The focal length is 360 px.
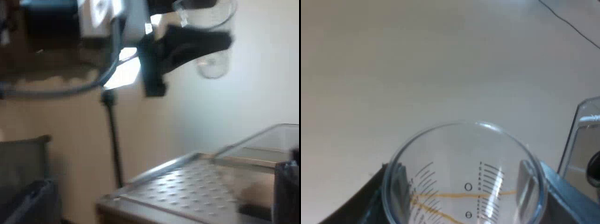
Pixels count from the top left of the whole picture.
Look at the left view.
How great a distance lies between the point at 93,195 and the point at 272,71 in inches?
51.22

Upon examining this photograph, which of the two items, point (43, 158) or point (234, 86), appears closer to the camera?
point (234, 86)

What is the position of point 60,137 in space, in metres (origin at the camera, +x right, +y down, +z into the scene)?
(-0.530, 0.151, 2.166)

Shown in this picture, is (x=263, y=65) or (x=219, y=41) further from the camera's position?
(x=263, y=65)

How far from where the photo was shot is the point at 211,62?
0.39m

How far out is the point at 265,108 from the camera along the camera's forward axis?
1.19 meters

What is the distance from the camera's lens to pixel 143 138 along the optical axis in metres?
1.63

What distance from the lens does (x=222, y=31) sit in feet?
1.10

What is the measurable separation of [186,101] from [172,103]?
7.4cm

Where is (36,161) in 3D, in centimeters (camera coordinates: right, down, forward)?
(-48.6, 21.3, 157.1)

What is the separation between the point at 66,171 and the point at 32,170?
2.095 feet

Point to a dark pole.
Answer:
[112, 138]

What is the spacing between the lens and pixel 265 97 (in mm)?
1183

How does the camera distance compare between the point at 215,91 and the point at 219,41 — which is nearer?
the point at 219,41

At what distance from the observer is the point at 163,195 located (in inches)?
16.30

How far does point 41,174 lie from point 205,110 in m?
0.76

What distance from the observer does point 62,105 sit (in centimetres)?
208.3

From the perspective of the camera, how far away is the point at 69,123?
2.07 m

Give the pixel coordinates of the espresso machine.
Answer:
[187,195]
